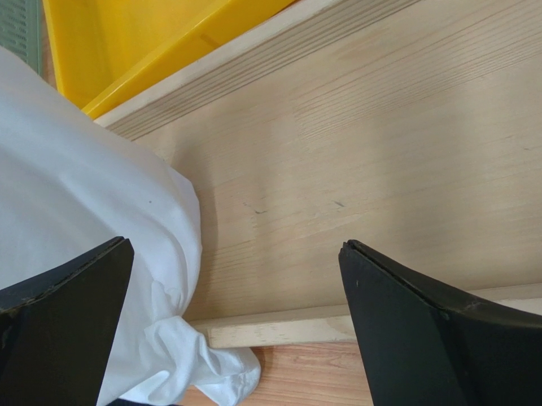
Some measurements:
Depth estimate for the spot at pixel x=185, y=36, please.
(A) 6.0 inches
(B) 50.0 inches
(C) 24.7 inches
(D) 12.2 inches

(D) 12.2 inches

Depth estimate for the spot at pixel x=346, y=83, please.
(A) 11.5 inches
(B) 7.1 inches

(A) 11.5 inches

Depth estimate for the spot at pixel x=377, y=140, please.
(A) 23.5 inches
(B) 11.0 inches

(B) 11.0 inches

Depth estimate for the spot at pixel x=112, y=86, please.
(A) 6.5 inches
(B) 13.7 inches
(C) 28.9 inches

(B) 13.7 inches

Depth estimate for the spot at pixel x=300, y=84, please.
(A) 18.7 inches
(B) 12.2 inches

(B) 12.2 inches

Depth estimate for the spot at pixel x=92, y=228, please.
(A) 4.3 inches
(B) 9.2 inches

(B) 9.2 inches

Is the spot at pixel x=152, y=138 less than 9 inches from the camera?
(A) No
(B) Yes

(A) No

